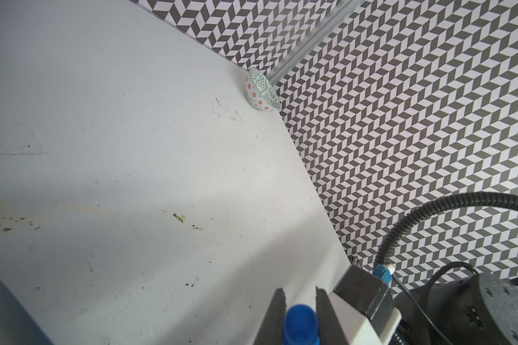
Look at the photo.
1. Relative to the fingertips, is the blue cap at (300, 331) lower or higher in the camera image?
Lower.
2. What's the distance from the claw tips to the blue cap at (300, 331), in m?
~0.024 m.
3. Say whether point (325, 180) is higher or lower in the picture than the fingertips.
Higher.
